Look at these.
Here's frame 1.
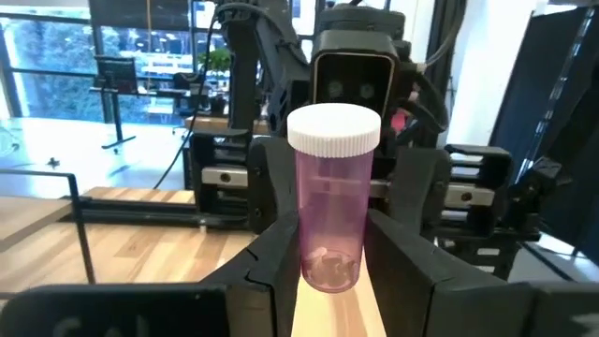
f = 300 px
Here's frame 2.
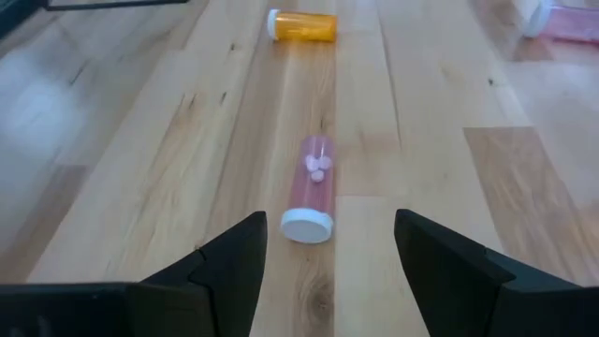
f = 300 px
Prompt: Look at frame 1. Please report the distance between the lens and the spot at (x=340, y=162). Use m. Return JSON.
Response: {"value_m": 0.083}

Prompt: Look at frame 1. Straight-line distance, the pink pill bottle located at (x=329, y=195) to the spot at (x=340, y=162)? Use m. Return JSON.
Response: {"value_m": 0.011}

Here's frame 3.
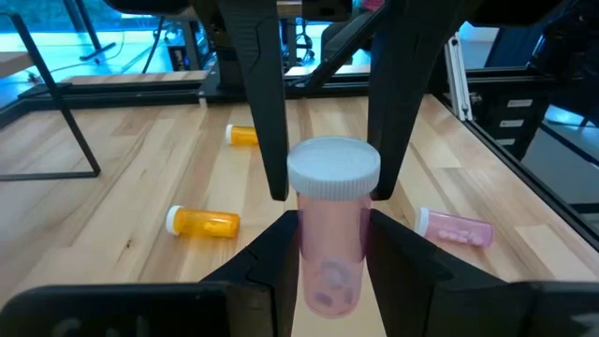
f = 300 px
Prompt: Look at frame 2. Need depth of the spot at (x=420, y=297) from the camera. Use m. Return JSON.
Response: {"value_m": 0.088}

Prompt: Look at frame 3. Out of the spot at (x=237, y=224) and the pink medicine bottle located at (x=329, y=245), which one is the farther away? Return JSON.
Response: {"value": "spot at (x=237, y=224)"}

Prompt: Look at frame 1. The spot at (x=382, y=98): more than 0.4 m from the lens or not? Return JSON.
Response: {"value": false}

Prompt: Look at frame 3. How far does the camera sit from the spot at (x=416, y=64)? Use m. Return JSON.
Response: {"value_m": 0.088}

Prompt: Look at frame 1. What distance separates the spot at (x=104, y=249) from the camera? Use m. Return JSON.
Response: {"value_m": 0.521}

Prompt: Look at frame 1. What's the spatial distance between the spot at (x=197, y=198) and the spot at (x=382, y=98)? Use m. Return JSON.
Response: {"value_m": 0.127}

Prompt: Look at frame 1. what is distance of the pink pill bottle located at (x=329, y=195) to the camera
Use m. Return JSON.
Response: {"value_m": 0.089}

